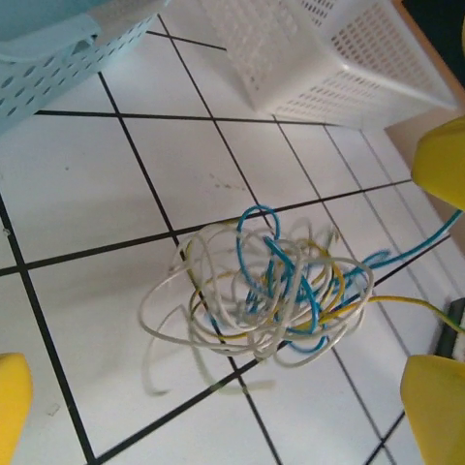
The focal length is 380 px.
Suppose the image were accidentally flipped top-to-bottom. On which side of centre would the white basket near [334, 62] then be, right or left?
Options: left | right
right
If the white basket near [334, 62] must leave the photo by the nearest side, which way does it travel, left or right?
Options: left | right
right
